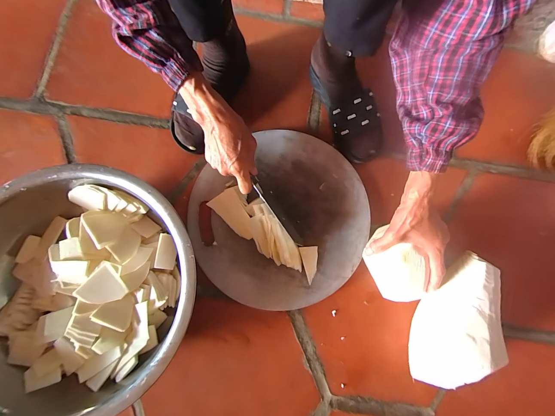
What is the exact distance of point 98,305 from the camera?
0.351 metres

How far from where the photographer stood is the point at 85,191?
1.235 ft

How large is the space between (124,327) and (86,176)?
0.728ft

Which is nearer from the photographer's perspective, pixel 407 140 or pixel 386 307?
pixel 407 140

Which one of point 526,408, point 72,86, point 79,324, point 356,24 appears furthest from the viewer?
point 72,86

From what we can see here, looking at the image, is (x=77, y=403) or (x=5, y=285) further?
(x=5, y=285)

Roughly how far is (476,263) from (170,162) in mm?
519

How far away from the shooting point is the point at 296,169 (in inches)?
18.02

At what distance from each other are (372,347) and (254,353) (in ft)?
0.621

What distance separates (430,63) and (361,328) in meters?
0.382

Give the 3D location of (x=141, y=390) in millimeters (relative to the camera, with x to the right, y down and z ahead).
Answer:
(-167, 225, 310)

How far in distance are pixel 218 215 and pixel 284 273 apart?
15.1 cm

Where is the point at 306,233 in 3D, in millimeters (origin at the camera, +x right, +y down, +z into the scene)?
(51, 44, 438)

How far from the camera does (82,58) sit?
49.3cm

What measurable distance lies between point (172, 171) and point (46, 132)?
23.7 centimetres

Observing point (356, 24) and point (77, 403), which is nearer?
point (356, 24)

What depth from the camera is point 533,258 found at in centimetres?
43.8

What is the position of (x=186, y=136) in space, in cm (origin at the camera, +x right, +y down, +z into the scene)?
(-16.1, -12.7, 44.3)

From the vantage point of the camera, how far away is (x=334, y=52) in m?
0.383

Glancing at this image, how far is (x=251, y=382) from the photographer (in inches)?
15.04

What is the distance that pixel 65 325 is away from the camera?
349mm

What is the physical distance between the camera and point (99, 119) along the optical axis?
0.468 metres

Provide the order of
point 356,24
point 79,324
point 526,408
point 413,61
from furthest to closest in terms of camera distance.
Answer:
point 526,408 > point 79,324 > point 413,61 > point 356,24
